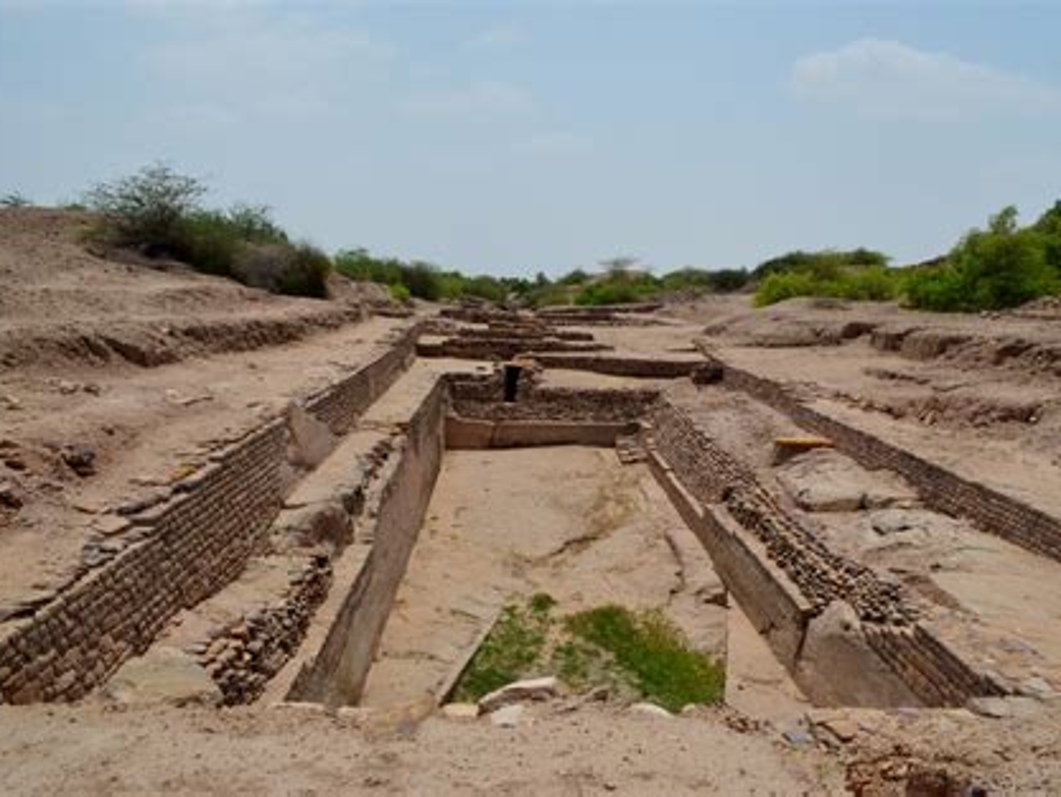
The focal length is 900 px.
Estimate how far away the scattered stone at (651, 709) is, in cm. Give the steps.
Endpoints: (630, 706), (674, 715)
Physical size ~ 20.8 cm
Size in pixels = sqrt((674 - 630)**2 + (715 - 706)**2) = 45 px
Depth = focal length * physical size / size in pixels = 900 * 20.8 / 45 = 416.0 cm
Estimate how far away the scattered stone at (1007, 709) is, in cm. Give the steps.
Endpoints: (966, 708), (1038, 705)
Physical size ~ 34.7 cm
Size in pixels = sqrt((1038 - 966)**2 + (708 - 705)**2) = 72 px
Depth = focal length * physical size / size in pixels = 900 * 34.7 / 72 = 433.8 cm
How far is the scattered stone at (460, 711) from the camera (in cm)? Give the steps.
Endpoints: (441, 710), (479, 711)
Physical size ~ 18.2 cm
Size in pixels = sqrt((479 - 441)**2 + (711 - 710)**2) = 38 px
Depth = focal length * physical size / size in pixels = 900 * 18.2 / 38 = 431.1 cm
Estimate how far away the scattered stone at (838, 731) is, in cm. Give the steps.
Endpoints: (811, 722), (858, 735)
Physical size ~ 22.3 cm
Size in pixels = sqrt((858 - 811)**2 + (735 - 722)**2) = 49 px
Depth = focal length * physical size / size in pixels = 900 * 22.3 / 49 = 409.6 cm
